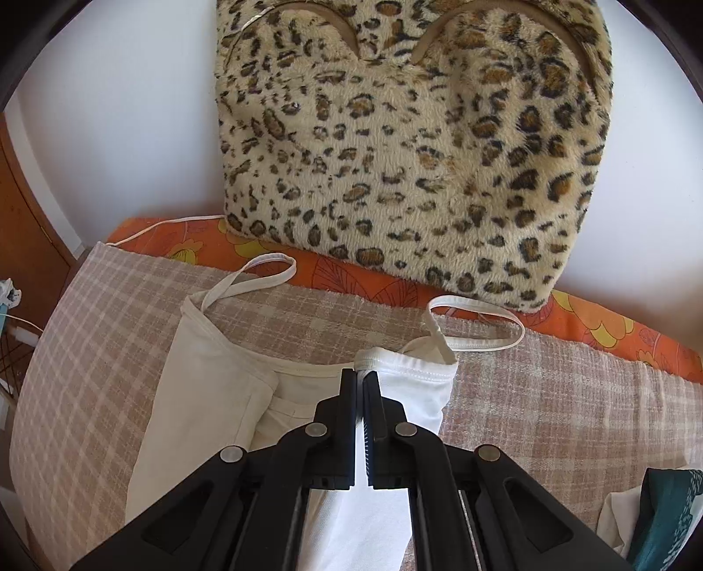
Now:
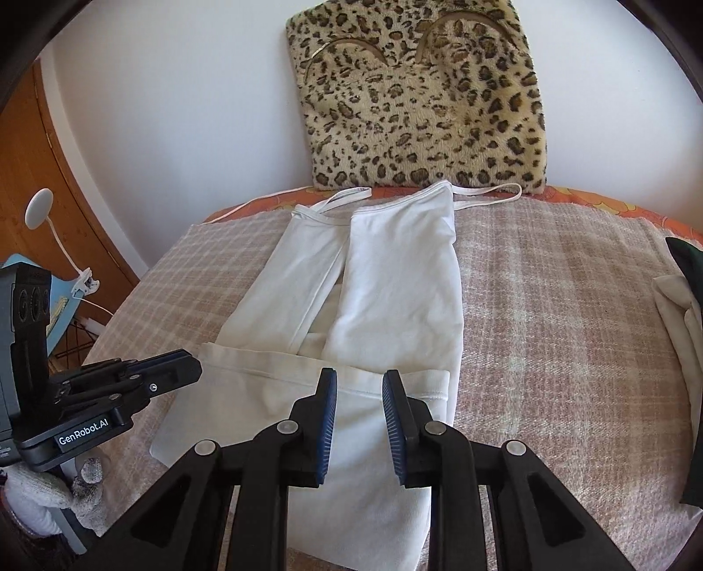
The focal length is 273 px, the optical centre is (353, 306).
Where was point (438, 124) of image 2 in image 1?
[420, 181]
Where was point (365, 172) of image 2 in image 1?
[291, 232]
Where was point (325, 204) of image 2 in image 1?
[230, 285]
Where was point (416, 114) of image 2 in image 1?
[387, 156]
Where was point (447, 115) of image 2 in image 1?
[439, 169]
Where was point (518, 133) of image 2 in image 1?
[542, 234]
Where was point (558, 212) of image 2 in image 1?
[549, 369]
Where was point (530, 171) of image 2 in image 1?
[534, 289]
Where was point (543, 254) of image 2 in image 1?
hidden
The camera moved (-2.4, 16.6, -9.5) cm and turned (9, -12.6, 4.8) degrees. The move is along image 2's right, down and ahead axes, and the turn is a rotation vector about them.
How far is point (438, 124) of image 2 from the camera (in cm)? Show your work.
In image 1: (420, 181)
Lens distortion: too large to triangulate
Depth ≈ 28.7 cm
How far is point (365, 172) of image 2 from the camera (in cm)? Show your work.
In image 1: (291, 232)
Lens distortion: too large to triangulate
Depth ≈ 36.2 cm
